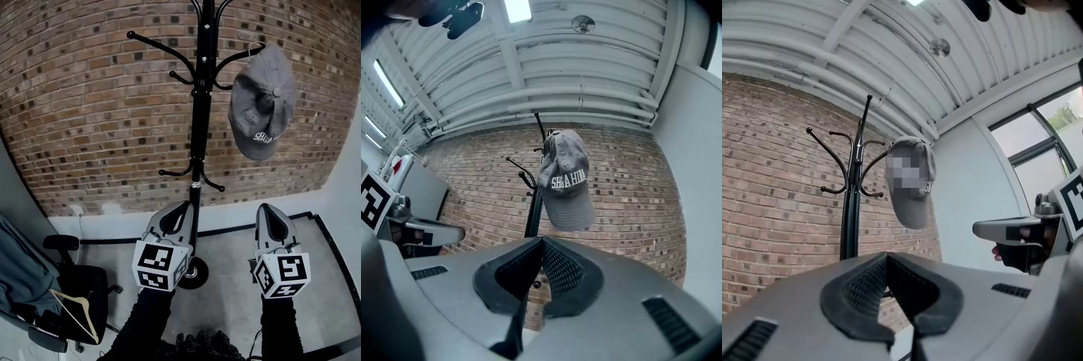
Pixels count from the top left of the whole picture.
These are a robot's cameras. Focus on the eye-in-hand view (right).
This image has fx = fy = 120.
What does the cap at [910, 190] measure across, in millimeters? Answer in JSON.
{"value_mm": 112}
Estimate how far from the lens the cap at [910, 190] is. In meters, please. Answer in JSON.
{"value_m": 0.277}
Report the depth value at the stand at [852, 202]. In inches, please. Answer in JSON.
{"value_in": 14.1}
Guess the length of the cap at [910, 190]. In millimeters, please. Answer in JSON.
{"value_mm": 240}
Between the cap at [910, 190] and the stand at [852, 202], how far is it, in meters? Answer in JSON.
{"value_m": 0.186}
